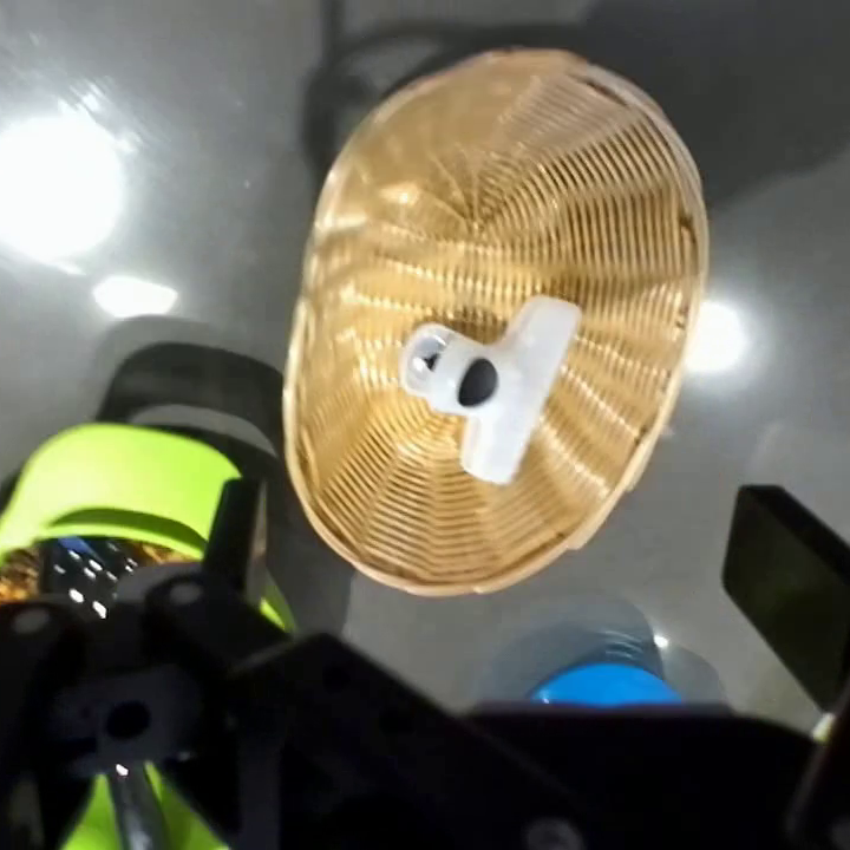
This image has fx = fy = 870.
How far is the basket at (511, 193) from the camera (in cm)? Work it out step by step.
Actual size: about 22.4 cm
Edges: (434, 594), (553, 51)
Apparent size = sqrt((553 - 434)^2 + (594 - 51)^2) = 556 px
Distance from the camera = focal length * actual size / apparent size = 870 * 22.4 / 556 = 35.1 cm
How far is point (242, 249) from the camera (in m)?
0.369
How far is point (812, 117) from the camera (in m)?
0.368
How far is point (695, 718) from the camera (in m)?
0.096
